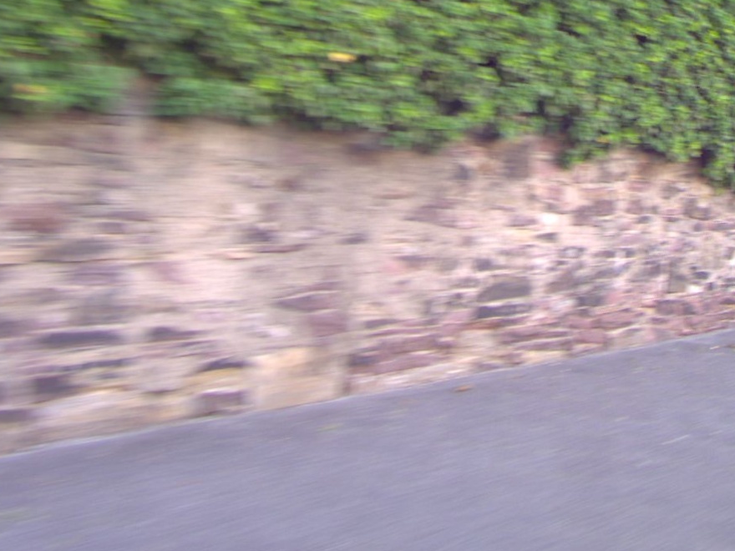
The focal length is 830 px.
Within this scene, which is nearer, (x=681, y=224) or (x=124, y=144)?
(x=124, y=144)

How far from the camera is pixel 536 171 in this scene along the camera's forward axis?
5.86m

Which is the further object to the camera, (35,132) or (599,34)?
(599,34)

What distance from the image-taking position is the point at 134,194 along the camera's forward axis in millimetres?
4336

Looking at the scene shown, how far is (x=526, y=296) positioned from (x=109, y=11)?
10.9ft

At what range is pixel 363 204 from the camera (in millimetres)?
5071

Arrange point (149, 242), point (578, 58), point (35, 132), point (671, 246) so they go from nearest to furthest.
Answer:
point (35, 132), point (149, 242), point (578, 58), point (671, 246)

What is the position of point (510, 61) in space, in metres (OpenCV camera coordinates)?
(0.93, -1.33, 5.22)

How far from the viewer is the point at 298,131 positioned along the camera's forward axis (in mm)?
4775

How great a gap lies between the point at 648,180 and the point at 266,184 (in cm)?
338

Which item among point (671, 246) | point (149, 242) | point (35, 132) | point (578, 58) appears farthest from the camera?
point (671, 246)

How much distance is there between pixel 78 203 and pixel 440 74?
7.31 feet

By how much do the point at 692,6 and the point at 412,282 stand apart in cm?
312

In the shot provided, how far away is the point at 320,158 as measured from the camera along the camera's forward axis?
4862 millimetres

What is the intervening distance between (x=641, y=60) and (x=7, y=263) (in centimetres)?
430

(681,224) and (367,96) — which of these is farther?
(681,224)

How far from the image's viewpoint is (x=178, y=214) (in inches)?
175

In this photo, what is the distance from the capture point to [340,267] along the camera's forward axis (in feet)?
16.6

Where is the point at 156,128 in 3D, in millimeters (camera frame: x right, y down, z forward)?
(-1066, -727, 4355)

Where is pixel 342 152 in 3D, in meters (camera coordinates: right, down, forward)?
(-0.15, -0.71, 4.97)

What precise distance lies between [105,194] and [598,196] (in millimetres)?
3598

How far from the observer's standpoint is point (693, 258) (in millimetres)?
6955

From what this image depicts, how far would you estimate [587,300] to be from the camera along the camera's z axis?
247 inches
